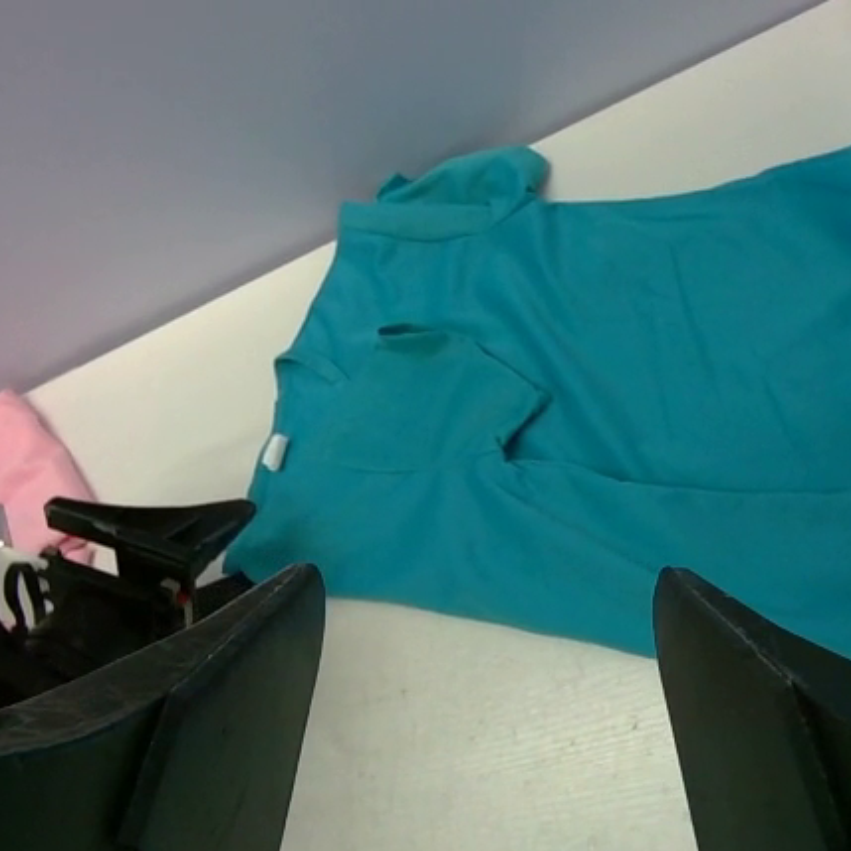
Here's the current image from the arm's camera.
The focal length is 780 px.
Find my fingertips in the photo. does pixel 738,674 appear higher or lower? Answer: Lower.
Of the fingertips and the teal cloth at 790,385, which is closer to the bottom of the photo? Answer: The fingertips.
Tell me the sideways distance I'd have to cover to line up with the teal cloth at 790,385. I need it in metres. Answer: Right: 0.172 m.
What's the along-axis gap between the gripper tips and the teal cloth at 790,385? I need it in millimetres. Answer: 237 mm.
